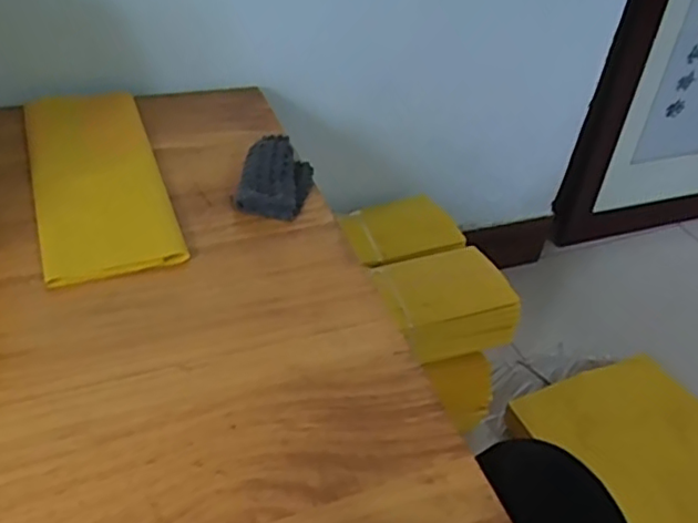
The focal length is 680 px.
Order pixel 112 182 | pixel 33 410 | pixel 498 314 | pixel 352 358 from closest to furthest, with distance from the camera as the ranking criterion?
pixel 33 410 < pixel 352 358 < pixel 112 182 < pixel 498 314

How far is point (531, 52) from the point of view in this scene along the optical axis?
1169 mm

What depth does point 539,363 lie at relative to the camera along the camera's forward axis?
119.7 cm

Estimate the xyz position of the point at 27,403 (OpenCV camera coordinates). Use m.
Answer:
(-0.234, 0.103, 0.491)

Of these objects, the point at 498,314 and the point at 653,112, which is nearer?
the point at 498,314

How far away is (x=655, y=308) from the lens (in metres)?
1.453

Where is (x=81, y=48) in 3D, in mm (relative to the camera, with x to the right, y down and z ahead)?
(-335, -267, 846)

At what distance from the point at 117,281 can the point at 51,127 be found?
26.0cm

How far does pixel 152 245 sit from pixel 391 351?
0.242 m

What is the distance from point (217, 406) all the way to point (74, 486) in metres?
0.110

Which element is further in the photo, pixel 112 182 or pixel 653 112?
pixel 653 112

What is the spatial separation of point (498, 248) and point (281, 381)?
0.921 meters

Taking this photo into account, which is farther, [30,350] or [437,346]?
[437,346]

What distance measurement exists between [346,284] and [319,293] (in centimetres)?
2.6

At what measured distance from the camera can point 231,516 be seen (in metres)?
0.441

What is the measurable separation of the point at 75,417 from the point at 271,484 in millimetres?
152

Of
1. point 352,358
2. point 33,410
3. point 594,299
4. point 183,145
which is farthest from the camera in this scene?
point 594,299

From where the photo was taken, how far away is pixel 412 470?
0.482 metres

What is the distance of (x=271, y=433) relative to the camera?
0.491 metres

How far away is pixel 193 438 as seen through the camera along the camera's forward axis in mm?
485

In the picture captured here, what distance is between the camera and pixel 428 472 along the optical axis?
18.97 inches

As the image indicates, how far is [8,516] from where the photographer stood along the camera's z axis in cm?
43.0

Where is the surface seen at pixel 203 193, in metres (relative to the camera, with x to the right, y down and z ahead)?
(-0.151, -0.071, 0.701)
